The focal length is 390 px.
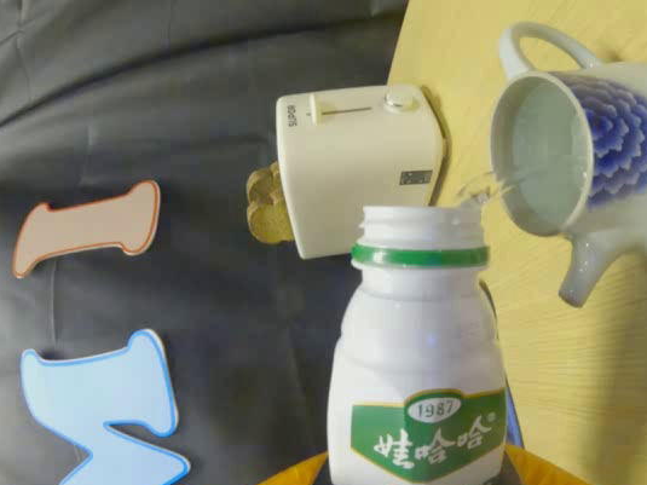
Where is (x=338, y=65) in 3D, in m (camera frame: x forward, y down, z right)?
(0.720, -0.406, 0.009)

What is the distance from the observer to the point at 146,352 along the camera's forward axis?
19.62 inches

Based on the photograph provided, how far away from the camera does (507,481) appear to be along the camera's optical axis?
0.288 ft

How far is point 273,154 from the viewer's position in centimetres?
67.9

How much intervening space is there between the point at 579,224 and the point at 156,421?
0.55 m

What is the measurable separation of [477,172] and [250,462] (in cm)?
49.1

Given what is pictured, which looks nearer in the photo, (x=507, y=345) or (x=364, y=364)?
(x=364, y=364)

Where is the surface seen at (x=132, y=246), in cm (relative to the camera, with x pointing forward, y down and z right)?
(58.4, -0.3, -31.4)

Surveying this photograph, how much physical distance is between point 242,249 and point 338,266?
148 mm

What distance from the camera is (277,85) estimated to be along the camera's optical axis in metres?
0.71

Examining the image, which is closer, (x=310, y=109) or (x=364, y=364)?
(x=364, y=364)

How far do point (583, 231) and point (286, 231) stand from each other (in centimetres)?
41.0

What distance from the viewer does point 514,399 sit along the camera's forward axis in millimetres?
323

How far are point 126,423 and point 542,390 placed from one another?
52.9 cm

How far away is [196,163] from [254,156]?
0.345ft

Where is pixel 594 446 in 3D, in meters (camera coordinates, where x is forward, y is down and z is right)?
(0.199, 0.170, 0.194)

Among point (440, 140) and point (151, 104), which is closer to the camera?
point (440, 140)

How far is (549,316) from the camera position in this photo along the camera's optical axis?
26.3 cm

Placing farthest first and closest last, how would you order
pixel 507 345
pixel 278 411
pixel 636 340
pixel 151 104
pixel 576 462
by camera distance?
pixel 151 104 > pixel 278 411 > pixel 507 345 > pixel 576 462 > pixel 636 340

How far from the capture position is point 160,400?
18.49 inches

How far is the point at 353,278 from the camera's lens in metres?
0.57

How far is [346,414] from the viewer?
88 mm

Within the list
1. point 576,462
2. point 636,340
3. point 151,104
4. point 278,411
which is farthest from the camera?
point 151,104
